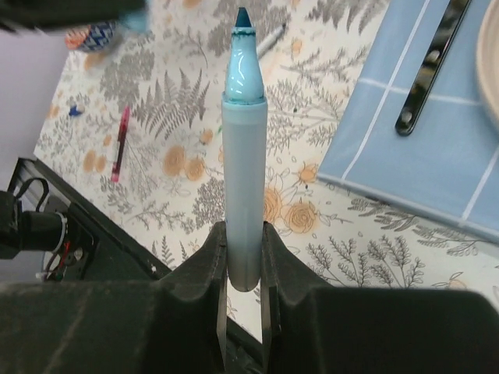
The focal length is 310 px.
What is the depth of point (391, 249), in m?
0.219
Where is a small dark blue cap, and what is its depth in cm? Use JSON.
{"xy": [243, 21], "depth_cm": 8.5}
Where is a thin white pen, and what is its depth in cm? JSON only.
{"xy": [269, 42], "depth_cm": 31.7}
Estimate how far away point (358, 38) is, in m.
0.264
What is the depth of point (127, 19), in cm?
20.6
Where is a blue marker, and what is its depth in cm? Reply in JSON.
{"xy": [245, 107], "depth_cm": 8.9}
